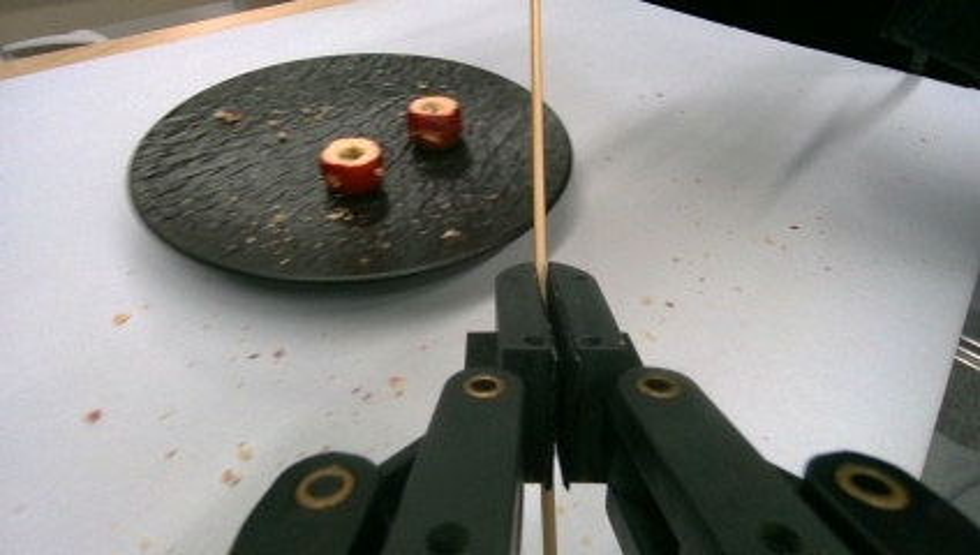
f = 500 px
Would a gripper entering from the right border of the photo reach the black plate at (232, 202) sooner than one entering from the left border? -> no
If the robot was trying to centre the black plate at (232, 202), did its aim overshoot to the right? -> yes
